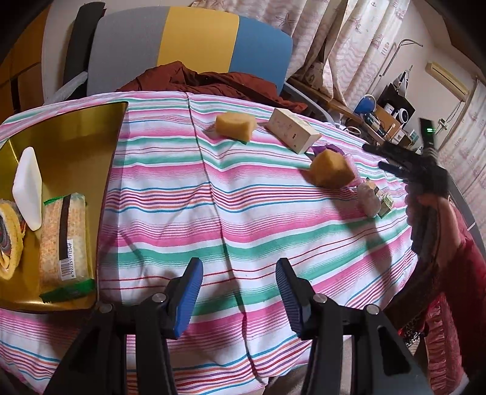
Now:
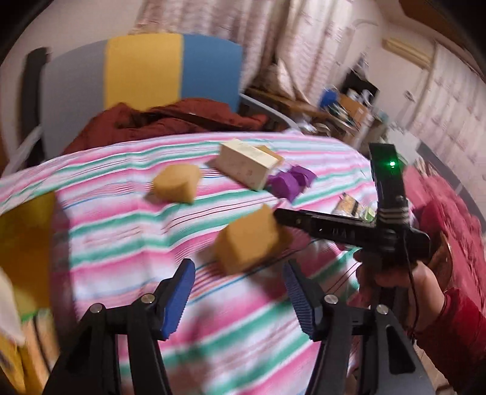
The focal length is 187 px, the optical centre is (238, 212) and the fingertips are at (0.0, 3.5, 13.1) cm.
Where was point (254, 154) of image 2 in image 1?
[300, 122]
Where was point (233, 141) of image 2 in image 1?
[282, 109]
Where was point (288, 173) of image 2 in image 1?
[325, 147]
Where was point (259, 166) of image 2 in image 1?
[304, 132]
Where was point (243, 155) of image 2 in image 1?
[291, 120]
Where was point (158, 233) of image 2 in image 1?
[214, 156]
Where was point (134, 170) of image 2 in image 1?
[193, 111]
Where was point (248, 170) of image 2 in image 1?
[293, 133]
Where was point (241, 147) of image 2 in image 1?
[289, 114]
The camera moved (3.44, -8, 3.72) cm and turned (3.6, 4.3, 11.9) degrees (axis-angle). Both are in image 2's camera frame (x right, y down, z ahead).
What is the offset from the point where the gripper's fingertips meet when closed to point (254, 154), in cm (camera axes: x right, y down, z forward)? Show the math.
In image 1: (300, 122)
Lens distortion: too large to triangulate
Estimated depth ≈ 30.9 cm
Right of the camera ≈ 2.7 cm
Down from the camera ≈ -10.0 cm
From the fingertips = (right, down, depth) - fingertips = (2.7, -10.0, 30.9) - (0.0, 3.5, 13.1) = (2.7, -13.5, 17.8) cm
Would the fingertips close on that exact spot? no
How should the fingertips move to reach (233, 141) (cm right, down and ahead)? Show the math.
In image 1: (282, 109)
Lens distortion: too large to triangulate
Estimated depth ≈ 32.8 cm
Right of the camera ≈ -0.9 cm
Down from the camera ≈ -13.2 cm
From the fingertips = (right, down, depth) - fingertips = (-0.9, -13.2, 32.8) - (0.0, 3.5, 13.1) = (-0.9, -16.7, 19.7) cm
Would the fingertips close on that exact spot? no
